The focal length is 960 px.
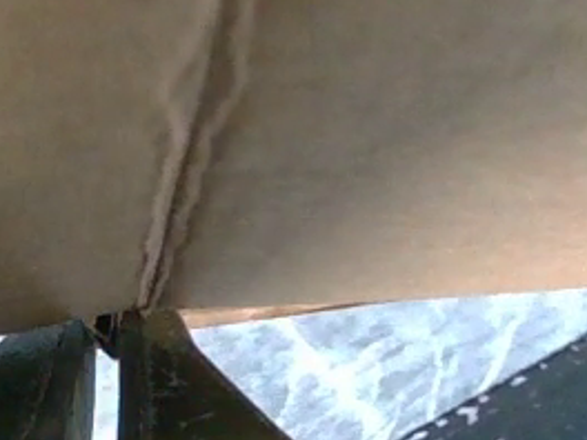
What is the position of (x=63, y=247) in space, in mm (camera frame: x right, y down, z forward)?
(-29, 3, 116)

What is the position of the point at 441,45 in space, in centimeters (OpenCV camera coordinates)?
(1.7, -2.1, 11.6)

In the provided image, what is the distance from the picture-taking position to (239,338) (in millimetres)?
290

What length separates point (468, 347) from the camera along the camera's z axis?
34.0cm

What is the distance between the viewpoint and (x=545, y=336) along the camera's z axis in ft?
1.166

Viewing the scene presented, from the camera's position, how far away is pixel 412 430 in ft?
1.154

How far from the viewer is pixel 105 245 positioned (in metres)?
0.118

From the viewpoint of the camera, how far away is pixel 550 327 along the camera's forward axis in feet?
1.161

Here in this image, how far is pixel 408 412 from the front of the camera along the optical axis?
1.128ft

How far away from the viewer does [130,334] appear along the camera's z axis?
0.362ft

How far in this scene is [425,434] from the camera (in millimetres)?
356
